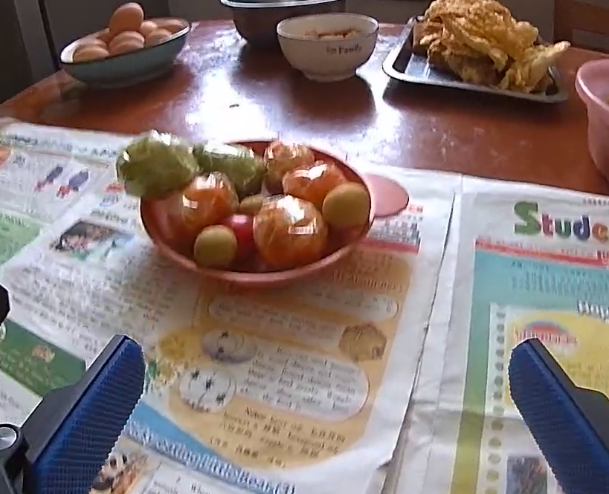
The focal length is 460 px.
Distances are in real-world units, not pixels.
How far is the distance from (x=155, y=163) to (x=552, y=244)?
25.6 cm

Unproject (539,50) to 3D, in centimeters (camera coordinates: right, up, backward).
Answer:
(27.0, 22.5, -44.0)

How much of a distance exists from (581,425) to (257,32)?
593 millimetres

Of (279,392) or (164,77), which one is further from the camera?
(164,77)

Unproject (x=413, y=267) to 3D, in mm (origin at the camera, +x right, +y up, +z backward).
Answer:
(63, -12, -263)

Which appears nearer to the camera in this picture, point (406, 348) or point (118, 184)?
point (406, 348)

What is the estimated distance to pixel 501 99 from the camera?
1.431 feet

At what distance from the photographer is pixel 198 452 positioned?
0.612 ft

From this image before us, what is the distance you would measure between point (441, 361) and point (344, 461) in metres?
0.07

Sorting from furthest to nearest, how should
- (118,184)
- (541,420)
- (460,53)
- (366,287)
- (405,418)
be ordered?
1. (460,53)
2. (118,184)
3. (366,287)
4. (405,418)
5. (541,420)

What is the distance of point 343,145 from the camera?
37.7cm

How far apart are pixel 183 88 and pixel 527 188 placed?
0.40 metres

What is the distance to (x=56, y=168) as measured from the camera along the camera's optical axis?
1.238ft

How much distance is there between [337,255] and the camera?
235 mm

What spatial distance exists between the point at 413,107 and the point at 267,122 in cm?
14.4

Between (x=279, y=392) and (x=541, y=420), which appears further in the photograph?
(x=279, y=392)

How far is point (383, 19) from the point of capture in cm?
121.3

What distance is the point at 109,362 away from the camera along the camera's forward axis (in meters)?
0.10

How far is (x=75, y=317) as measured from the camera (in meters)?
0.25

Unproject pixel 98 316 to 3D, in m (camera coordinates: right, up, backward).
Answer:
(-0.122, -0.042, -0.249)

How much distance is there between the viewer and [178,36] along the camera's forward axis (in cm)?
51.5

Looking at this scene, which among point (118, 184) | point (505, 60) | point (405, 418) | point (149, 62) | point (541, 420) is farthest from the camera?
point (149, 62)

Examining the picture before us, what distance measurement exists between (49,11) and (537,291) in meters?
1.04
